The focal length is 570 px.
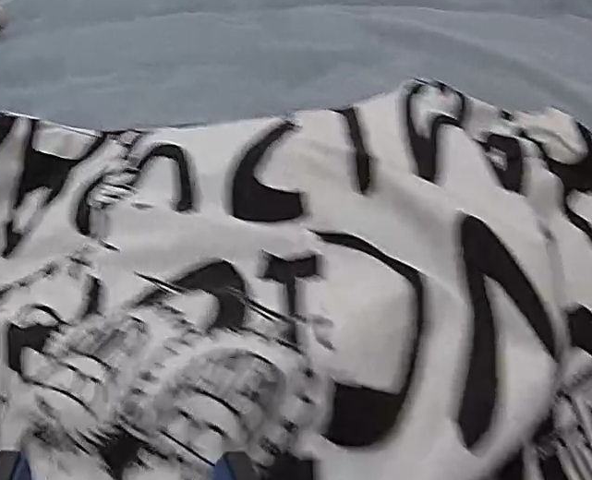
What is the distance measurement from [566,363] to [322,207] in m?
0.125

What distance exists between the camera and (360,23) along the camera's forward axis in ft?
1.484

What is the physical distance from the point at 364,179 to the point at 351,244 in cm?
4.0

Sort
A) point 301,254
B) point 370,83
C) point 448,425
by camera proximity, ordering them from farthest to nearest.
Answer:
1. point 370,83
2. point 301,254
3. point 448,425

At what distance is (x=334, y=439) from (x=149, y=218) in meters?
0.131

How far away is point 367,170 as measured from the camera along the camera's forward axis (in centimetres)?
25.9

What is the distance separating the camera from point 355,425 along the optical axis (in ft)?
0.573

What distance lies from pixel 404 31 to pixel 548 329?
317mm

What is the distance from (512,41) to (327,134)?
26.5cm

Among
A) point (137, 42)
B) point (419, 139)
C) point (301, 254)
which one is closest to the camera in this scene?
point (301, 254)

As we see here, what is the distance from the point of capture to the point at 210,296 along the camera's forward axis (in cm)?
20.8

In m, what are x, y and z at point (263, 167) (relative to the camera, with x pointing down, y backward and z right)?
(-0.034, -0.265, -0.014)

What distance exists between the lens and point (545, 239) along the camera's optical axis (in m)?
0.221

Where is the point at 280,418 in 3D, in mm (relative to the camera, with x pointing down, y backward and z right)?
(56, -174, -4)

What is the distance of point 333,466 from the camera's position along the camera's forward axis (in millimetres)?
166

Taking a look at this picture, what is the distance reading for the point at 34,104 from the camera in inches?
15.37

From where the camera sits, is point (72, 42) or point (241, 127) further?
point (72, 42)

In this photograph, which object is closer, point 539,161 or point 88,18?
point 539,161

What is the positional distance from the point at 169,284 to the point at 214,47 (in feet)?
0.893

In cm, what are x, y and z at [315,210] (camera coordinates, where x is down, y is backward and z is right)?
(-1.3, -24.5, 0.9)

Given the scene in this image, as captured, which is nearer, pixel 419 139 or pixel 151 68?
pixel 419 139

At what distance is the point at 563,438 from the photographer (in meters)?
0.197

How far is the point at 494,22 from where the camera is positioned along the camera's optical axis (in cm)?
46.8
